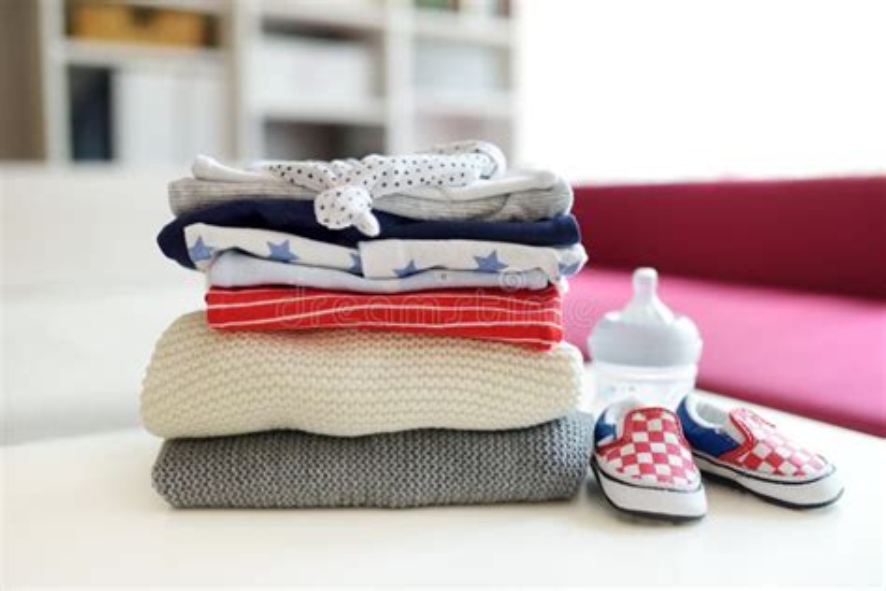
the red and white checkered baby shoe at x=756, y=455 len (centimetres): 10.2
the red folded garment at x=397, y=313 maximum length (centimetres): 19.8
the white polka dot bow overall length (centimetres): 13.3
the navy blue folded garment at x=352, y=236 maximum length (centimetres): 23.0
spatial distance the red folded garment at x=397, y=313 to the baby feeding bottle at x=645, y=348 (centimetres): 21.0
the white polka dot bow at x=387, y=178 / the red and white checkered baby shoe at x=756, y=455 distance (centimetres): 25.7
